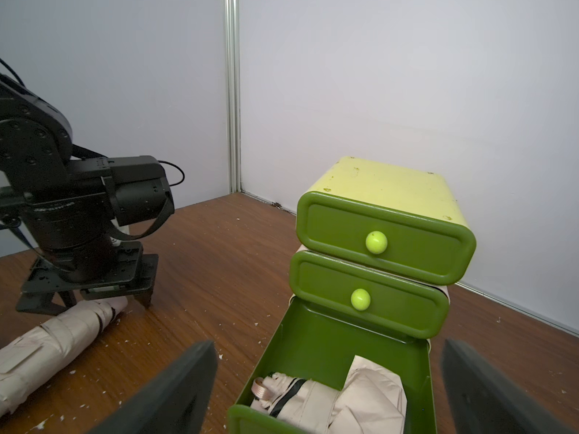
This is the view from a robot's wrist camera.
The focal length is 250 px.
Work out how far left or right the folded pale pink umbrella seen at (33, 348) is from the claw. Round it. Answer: My estimate is 32 cm to the left.
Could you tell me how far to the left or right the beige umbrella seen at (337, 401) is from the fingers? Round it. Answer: 2 cm to the right to line up with the beige umbrella seen at (337, 401).
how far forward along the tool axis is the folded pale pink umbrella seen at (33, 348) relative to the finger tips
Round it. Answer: 12 cm.
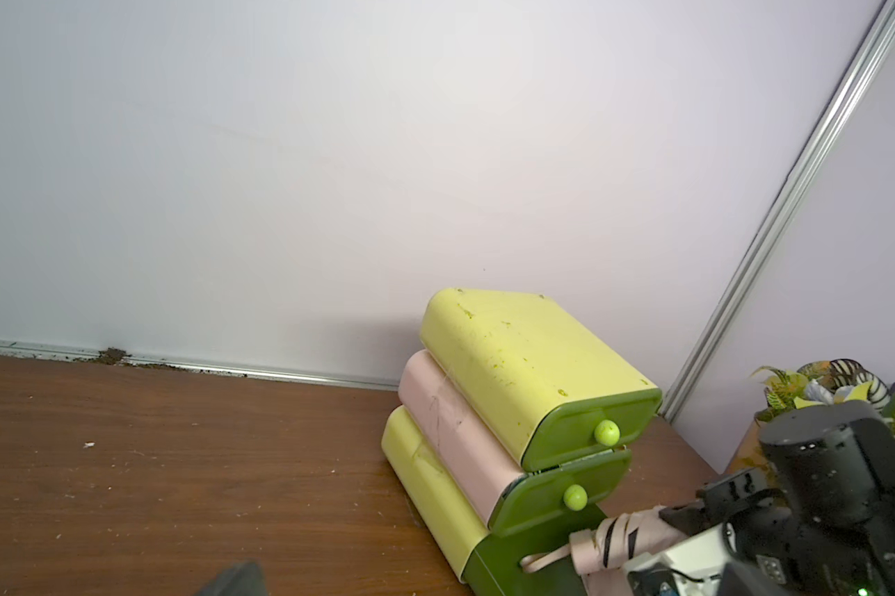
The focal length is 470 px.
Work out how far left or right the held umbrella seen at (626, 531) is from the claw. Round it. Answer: My estimate is 13 cm to the right.
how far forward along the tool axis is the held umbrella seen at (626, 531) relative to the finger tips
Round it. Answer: 22 cm.
